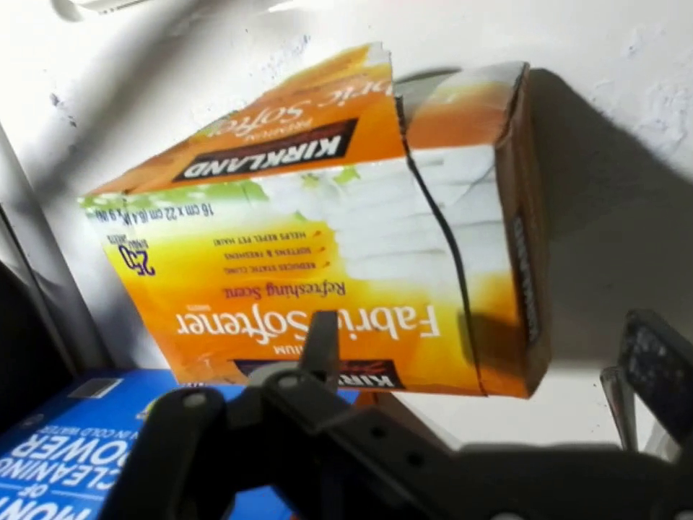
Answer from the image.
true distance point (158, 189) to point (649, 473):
198 millimeters.
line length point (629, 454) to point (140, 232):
205 millimeters.
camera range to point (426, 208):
181 millimeters.
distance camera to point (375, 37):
296 millimeters.
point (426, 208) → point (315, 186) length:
42 millimeters.
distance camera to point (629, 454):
92 millimeters.
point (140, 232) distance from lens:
235 millimeters.
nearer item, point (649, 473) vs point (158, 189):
Point (649, 473).
